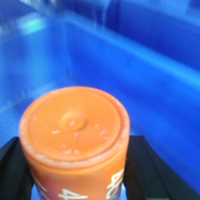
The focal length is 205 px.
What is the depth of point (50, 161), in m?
0.074
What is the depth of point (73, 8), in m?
0.567
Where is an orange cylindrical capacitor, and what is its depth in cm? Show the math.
Pixel: (75, 137)
Edge pixels: (21, 143), (128, 143)
Size in pixels = 128 − 21 = 107 px
Actual size ≈ 4.2 cm
Depth = focal length × actual size / size in pixels = 205 × 4.2 / 107 = 8.0 cm
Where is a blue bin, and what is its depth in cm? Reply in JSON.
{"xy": [155, 79], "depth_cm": 29.2}
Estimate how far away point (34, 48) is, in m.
0.422
